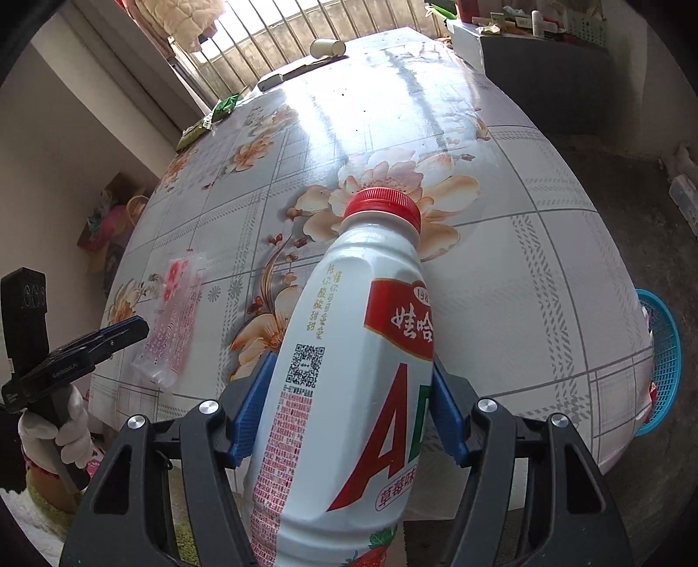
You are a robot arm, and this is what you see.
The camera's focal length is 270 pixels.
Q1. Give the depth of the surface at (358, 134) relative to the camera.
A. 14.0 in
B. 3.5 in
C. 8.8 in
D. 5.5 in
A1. C

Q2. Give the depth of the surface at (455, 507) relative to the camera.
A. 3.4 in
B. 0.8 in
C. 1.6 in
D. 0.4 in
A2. A

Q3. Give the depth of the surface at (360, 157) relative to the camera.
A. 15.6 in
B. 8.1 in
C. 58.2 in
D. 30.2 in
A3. B

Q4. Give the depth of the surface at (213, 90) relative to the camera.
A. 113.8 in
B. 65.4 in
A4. B

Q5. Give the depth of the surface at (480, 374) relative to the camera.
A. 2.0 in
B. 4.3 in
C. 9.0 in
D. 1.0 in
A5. B

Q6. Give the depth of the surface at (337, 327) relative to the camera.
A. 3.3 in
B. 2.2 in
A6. A

